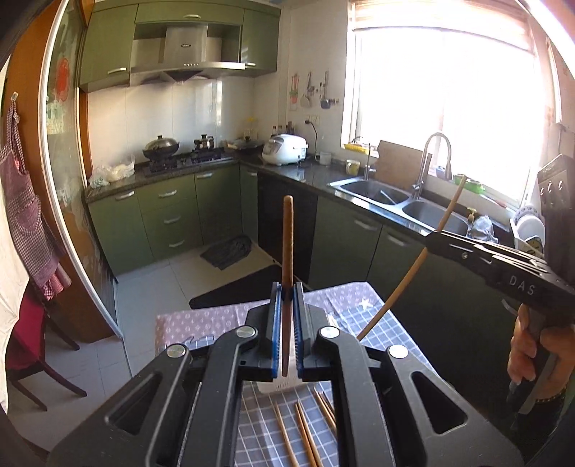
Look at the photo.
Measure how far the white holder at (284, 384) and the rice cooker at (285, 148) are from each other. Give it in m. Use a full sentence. A straight line from the white holder at (284, 384) to the rice cooker at (285, 148) would be 1.451 m long.
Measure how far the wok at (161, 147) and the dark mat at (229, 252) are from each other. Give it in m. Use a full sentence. A straight line from the wok at (161, 147) to the dark mat at (229, 252) would be 1.088 m long.
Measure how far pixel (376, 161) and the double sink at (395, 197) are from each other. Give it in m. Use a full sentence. A straight line from pixel (376, 161) to the double sink at (395, 197) would be 0.370 m long.
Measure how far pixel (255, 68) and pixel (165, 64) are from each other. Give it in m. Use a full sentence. A straight line from pixel (255, 68) to pixel (165, 64) would be 0.814 m long.
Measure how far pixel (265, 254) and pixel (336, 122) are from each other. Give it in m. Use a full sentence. A straight line from pixel (265, 254) to pixel (336, 122) would be 1.283 m long.
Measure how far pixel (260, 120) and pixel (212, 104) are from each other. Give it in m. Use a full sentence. A straight line from pixel (260, 120) to pixel (212, 104) would be 0.535 m long.
